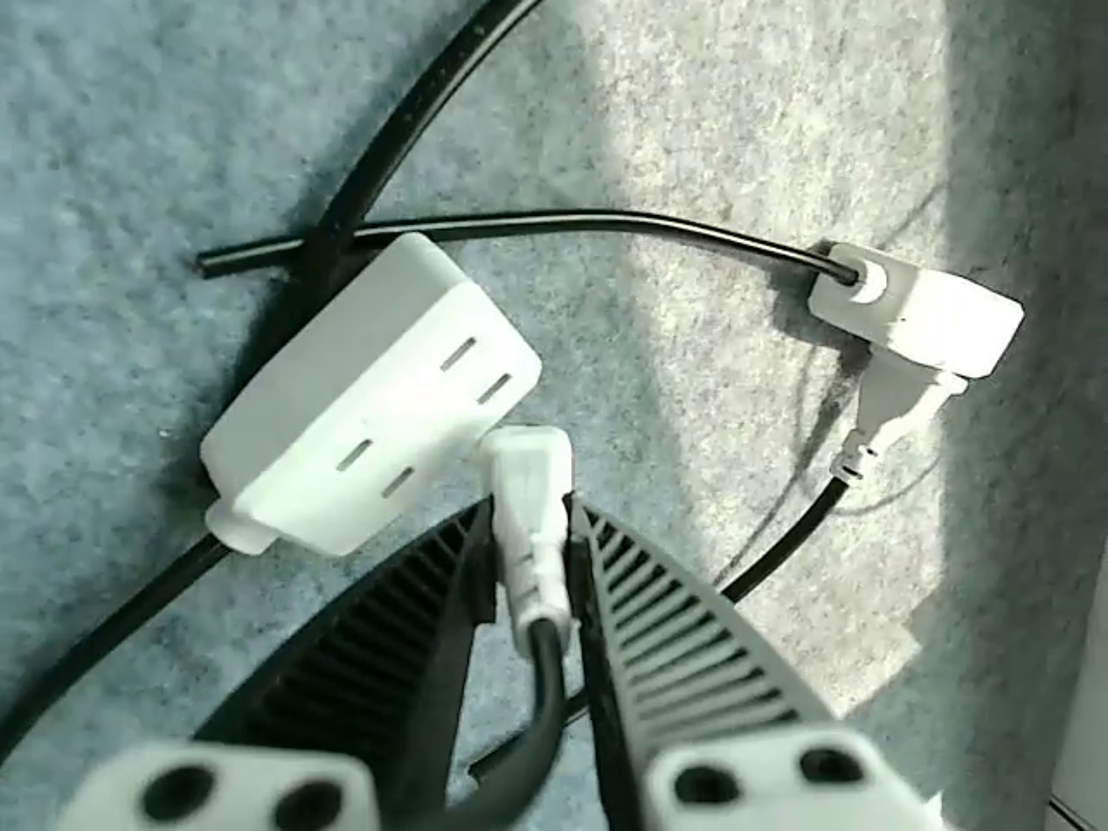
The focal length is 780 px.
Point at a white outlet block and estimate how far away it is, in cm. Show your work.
Pixel: (354, 407)
Edge pixels: (223, 544), (485, 294)
Size in the image = sqrt((485 - 223)^2 + (544 - 294)^2) = 362 px
Physical size ≈ 5.9 cm
Distance = focal length * physical size / size in the image = 780 * 5.9 / 362 = 12.7 cm
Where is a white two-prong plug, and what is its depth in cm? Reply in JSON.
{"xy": [525, 485], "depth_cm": 12.5}
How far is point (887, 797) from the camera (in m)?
0.072
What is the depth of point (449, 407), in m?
0.128
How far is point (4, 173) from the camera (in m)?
0.101
